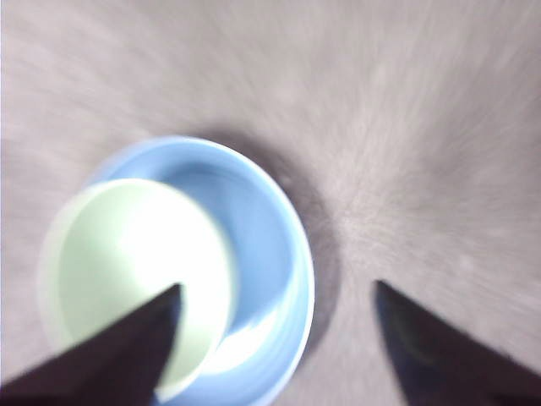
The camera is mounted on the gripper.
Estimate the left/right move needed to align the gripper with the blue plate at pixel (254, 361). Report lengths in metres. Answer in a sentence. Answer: The left-right offset of the blue plate with respect to the end effector is 0.016 metres to the left.
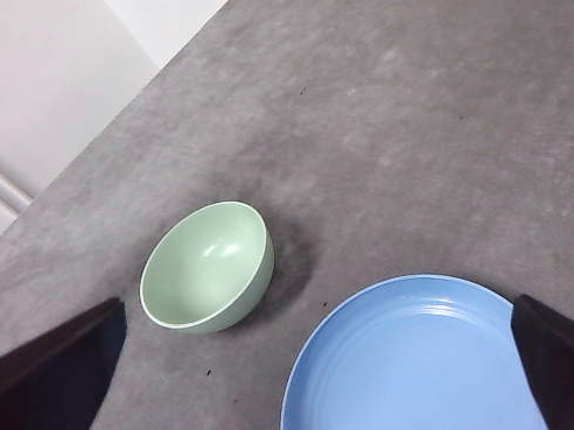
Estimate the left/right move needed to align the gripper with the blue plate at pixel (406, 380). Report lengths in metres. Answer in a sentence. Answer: The left-right offset of the blue plate with respect to the end effector is 0.065 metres to the right.
